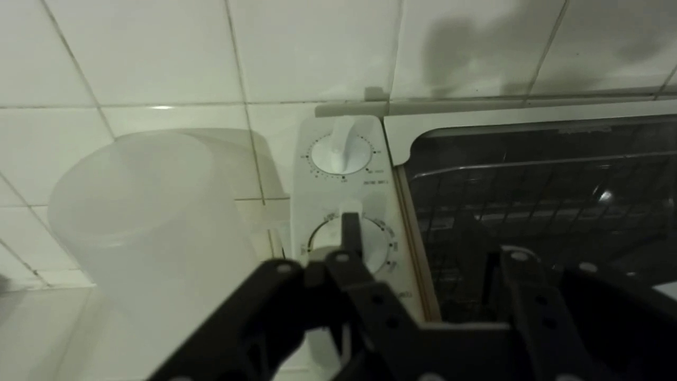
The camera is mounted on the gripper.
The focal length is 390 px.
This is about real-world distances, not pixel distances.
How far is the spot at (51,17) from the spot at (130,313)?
About 8.5 inches.
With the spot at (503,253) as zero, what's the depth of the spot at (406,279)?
About 2.6 inches.
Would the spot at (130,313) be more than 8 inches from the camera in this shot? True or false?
True.
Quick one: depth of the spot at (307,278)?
About 4.8 inches.
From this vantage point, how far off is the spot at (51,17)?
About 9.9 inches.
